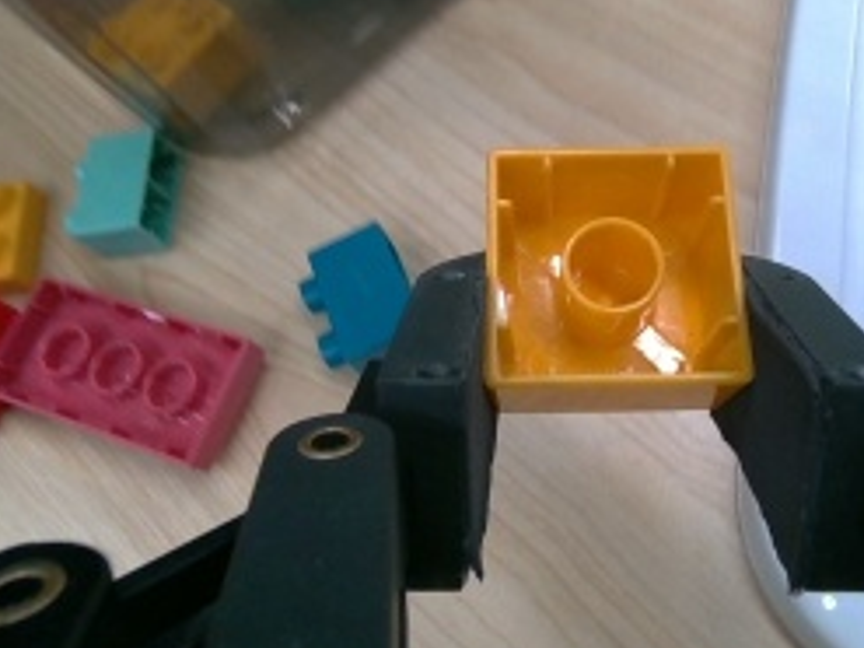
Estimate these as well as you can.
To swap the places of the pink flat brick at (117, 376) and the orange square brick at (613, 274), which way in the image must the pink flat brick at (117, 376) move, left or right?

right

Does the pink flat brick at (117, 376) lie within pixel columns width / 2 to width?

no

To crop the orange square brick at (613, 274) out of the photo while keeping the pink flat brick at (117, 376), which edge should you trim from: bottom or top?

top

